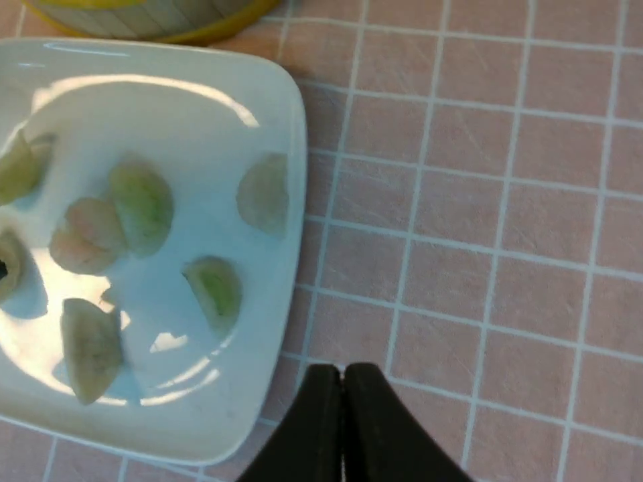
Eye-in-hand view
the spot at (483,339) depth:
33.1 cm.
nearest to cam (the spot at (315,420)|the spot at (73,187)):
The spot at (315,420).
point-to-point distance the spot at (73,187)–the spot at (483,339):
27.3 cm.
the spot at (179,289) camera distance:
36.9 cm.
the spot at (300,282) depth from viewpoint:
35.7 cm.
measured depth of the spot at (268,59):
38.4 cm.
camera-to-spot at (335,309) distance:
35.1 cm.
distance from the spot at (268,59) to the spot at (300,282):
14.2 cm.
